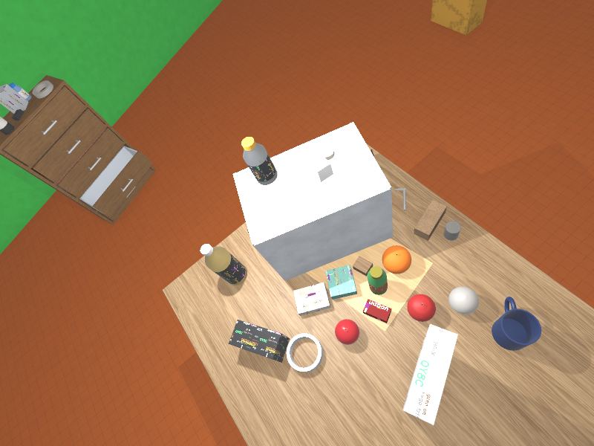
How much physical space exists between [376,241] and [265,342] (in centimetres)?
41.2

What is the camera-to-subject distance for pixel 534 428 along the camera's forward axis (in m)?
0.72

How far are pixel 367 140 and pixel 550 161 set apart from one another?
1.04 metres

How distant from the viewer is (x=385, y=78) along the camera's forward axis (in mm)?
2511

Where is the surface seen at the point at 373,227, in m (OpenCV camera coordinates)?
(0.204, 0.013, 0.910)

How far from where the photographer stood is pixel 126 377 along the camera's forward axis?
1957mm

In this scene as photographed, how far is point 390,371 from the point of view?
2.764 feet

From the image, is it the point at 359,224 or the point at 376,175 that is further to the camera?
the point at 359,224

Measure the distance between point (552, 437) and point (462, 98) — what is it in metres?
2.07

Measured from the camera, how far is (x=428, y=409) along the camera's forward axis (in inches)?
23.38

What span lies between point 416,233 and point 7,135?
6.989 feet

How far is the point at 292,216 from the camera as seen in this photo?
808mm

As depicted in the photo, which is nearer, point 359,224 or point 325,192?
point 325,192

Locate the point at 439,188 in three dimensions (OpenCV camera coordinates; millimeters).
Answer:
(832, -201, 2001)

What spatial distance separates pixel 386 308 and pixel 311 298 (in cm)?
20.1

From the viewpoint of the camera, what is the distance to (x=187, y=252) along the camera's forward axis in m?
2.25

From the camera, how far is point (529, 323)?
0.78 m

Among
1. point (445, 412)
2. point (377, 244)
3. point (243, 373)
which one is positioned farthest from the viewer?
point (377, 244)

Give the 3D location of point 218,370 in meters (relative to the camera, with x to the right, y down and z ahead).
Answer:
(-0.217, 0.408, 0.951)

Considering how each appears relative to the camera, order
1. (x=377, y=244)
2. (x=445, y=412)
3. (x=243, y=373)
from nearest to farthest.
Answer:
(x=445, y=412), (x=243, y=373), (x=377, y=244)

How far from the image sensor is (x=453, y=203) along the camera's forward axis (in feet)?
6.36

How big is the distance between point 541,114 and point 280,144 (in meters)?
1.64

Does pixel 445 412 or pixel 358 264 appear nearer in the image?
pixel 445 412
